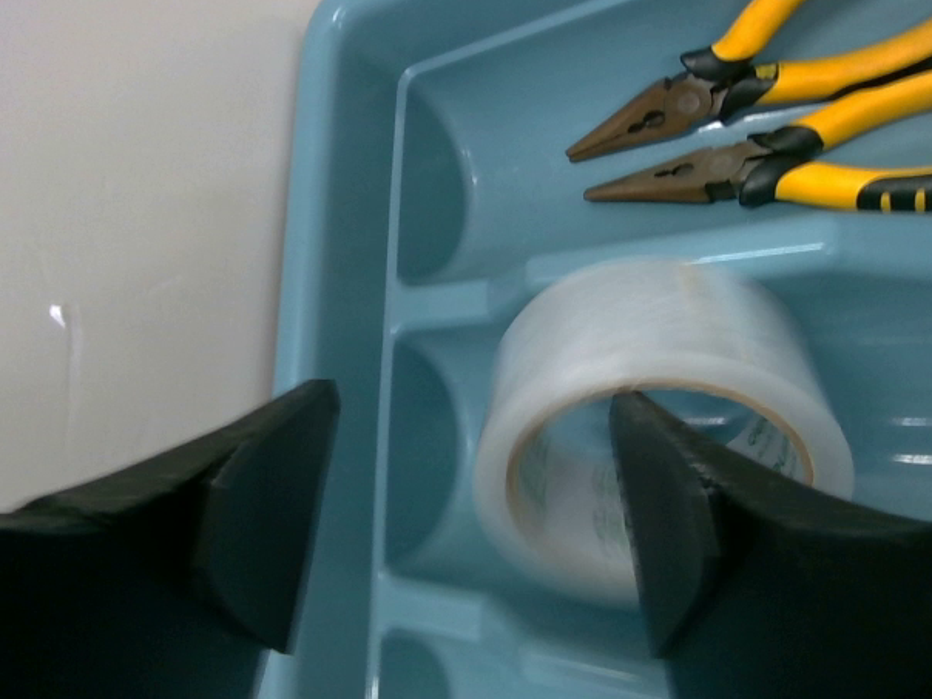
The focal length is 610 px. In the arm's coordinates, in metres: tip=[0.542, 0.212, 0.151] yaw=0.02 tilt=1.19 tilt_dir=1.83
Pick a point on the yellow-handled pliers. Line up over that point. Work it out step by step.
Yellow-handled pliers: pixel (721, 82)
Spot straight below the gripper: (501, 409)
Offset right in the picture ≈ 0.054 m
Offset up in the picture ≈ 0.129 m
Picture right, in the arm's axes = (cos(yaw), sin(yaw)) = (cos(0.02), sin(0.02)) = (1.000, 0.020)
Picture up, in the arm's axes = (-sin(yaw), cos(yaw)) = (-0.020, 1.000)
Move = offset right × picture right + offset up × picture up = 0.054 × (1.000, 0.020) + 0.129 × (-0.020, 1.000) = (0.051, 0.130) m
Target = tip + move = (0.542, 0.212) + (0.051, 0.130) = (0.593, 0.342) m
Distance to move = √(0.051² + 0.130²) = 0.140 m
Lined up before the move (within 0.02 m)? 0.140 ≥ 0.02, so no
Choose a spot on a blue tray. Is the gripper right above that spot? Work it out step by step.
Blue tray: pixel (454, 74)
Spot straight below the gripper: (501, 409)
Offset right in the picture ≈ -0.055 m
Offset up in the picture ≈ 0.158 m
Picture right, in the arm's axes = (cos(yaw), sin(yaw)) = (cos(0.02), sin(0.02)) = (1.000, 0.020)
Picture up, in the arm's axes = (-sin(yaw), cos(yaw)) = (-0.020, 1.000)
Move = offset right × picture right + offset up × picture up = -0.055 × (1.000, 0.020) + 0.158 × (-0.020, 1.000) = (-0.058, 0.157) m
Target = tip + move = (0.542, 0.212) + (-0.058, 0.157) = (0.484, 0.369) m
Distance to move = √((-0.058)² + 0.157²) = 0.167 m
Lined up (within 0.02 m)? 0.167 ≥ 0.02, so no
